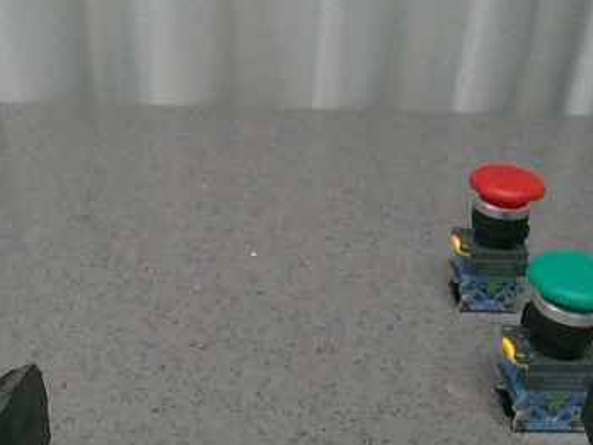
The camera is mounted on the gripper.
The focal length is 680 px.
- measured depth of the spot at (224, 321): 14.5 inches
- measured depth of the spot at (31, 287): 15.2 inches
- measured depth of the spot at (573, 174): 22.5 inches
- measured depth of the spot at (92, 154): 22.2 inches
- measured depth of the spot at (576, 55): 27.3 inches
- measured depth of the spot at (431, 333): 14.5 inches
